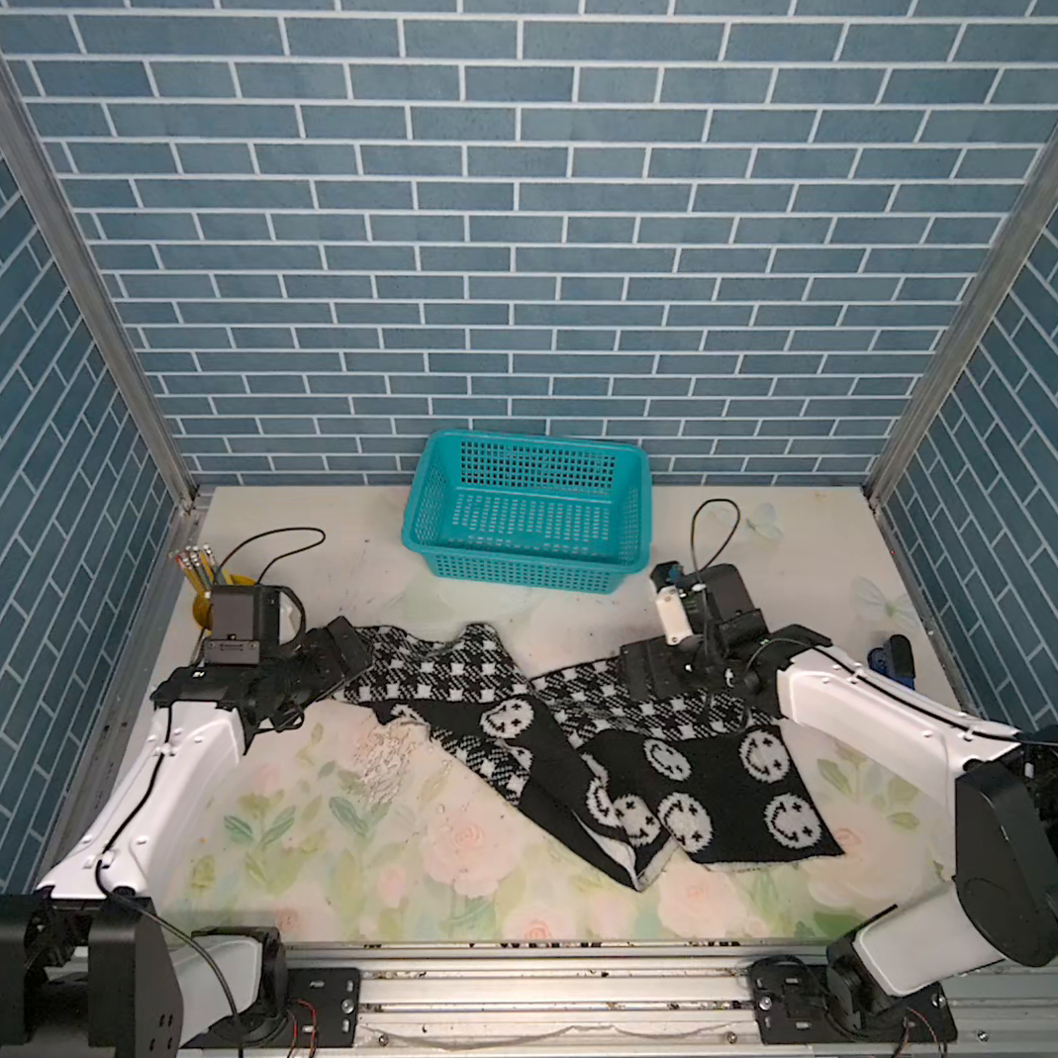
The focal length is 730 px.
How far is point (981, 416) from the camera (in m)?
1.007
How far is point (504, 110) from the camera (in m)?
0.821
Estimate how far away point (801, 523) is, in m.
1.209
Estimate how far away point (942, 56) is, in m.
0.784
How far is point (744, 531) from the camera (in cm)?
118.9
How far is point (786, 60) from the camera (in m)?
0.783
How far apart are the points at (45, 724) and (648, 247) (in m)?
0.972
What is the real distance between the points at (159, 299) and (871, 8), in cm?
90.8
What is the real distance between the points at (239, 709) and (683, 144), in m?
0.777
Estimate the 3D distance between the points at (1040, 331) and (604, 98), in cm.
60.8
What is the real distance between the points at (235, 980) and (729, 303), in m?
0.970
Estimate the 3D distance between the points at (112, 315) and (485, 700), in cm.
73.3
